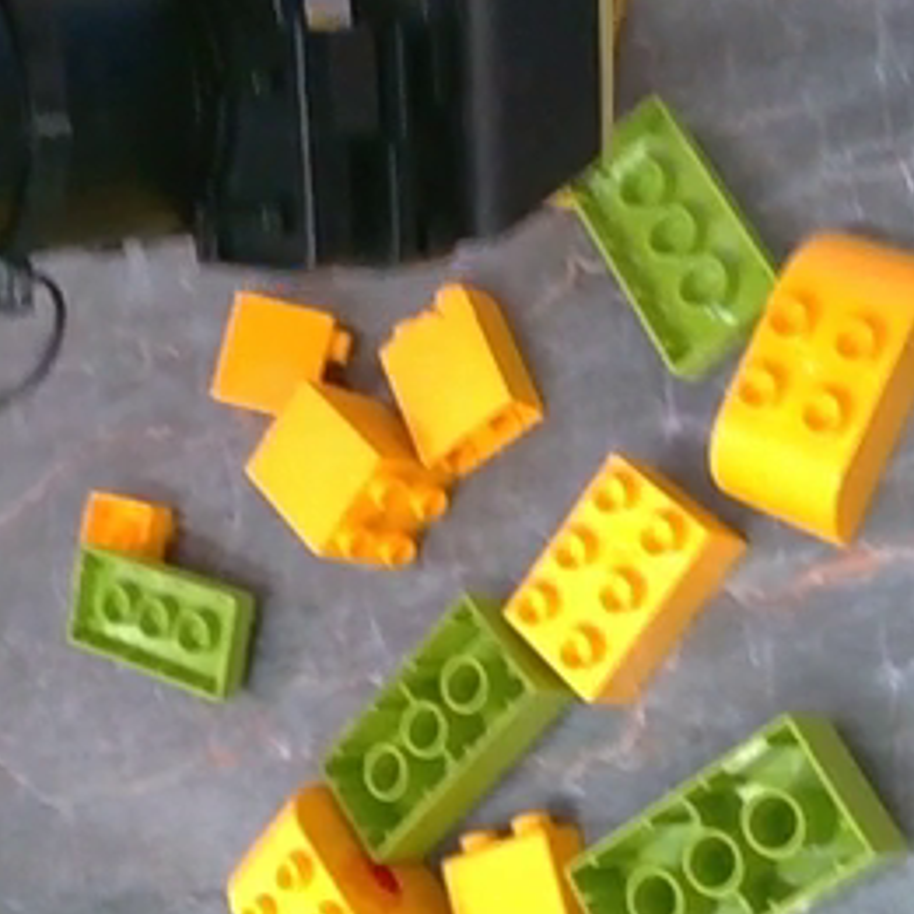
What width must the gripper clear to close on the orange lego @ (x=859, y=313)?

35 millimeters

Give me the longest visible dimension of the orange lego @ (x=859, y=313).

61 millimeters

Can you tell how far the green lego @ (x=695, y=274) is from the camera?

319 millimeters

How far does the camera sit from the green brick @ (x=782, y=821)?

279 millimeters

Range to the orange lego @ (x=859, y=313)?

282 millimeters

